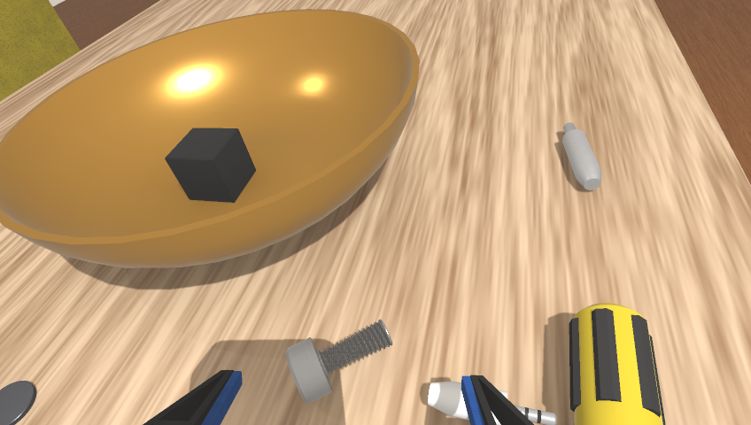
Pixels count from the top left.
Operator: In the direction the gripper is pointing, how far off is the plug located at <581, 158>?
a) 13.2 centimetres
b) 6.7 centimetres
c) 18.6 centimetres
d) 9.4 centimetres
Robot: d)
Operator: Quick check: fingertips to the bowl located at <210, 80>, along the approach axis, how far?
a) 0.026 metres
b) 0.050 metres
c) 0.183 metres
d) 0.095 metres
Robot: c)
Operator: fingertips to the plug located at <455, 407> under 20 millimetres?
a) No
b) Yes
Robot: a)
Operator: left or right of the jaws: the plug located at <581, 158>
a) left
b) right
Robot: b)
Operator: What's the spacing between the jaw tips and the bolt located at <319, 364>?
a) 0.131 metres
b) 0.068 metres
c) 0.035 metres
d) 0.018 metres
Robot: d)
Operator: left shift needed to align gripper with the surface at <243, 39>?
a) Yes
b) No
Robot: a)
